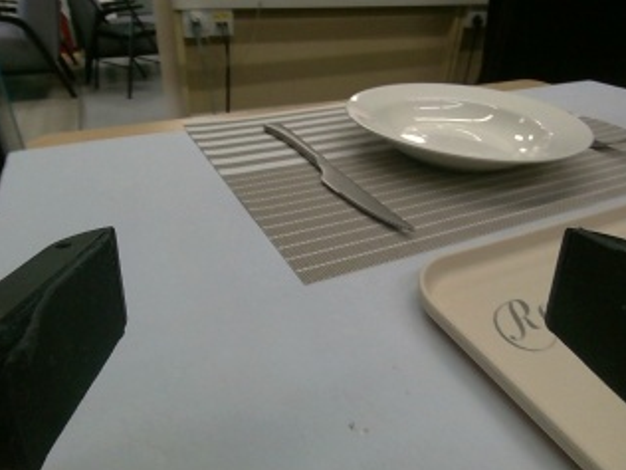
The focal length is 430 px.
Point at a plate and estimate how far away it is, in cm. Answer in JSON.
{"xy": [468, 127], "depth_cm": 44.8}
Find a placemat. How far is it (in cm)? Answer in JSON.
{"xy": [456, 205], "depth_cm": 32.5}
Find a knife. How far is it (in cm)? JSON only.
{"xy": [337, 181], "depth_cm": 34.8}
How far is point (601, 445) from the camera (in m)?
0.162
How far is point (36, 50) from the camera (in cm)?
280.2
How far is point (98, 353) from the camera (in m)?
0.080
